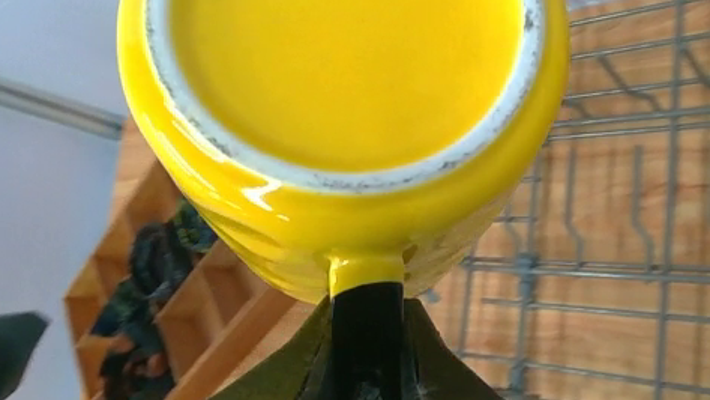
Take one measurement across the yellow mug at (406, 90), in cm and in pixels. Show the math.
Physical span ~ 7.4 cm
Opposite edges: (125, 90), (563, 90)
Span in the image = 563 - 125 = 438 px
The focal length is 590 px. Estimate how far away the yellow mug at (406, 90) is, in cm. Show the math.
Distance from the camera = focal length * physical span / span in the image = 590 * 7.4 / 438 = 10.0 cm
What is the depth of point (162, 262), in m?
0.62
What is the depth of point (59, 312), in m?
0.83
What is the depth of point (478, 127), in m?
0.10
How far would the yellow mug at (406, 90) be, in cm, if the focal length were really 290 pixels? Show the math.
Distance from the camera = focal length * physical span / span in the image = 290 * 7.4 / 438 = 4.9 cm
